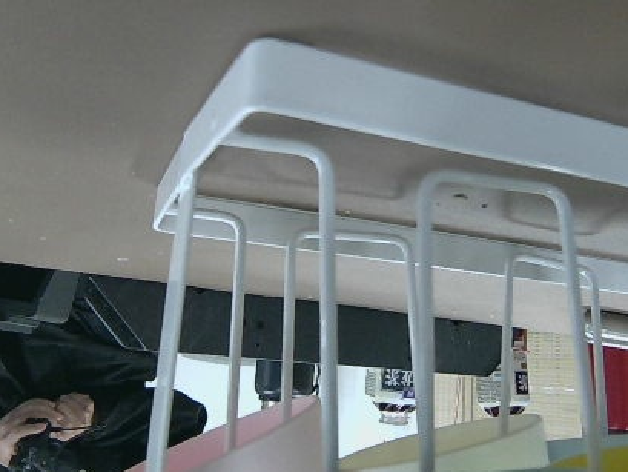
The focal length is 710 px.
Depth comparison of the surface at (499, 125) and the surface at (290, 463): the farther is the surface at (290, 463).
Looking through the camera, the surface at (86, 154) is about 21.6cm away.
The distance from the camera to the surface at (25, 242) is 38.1cm.
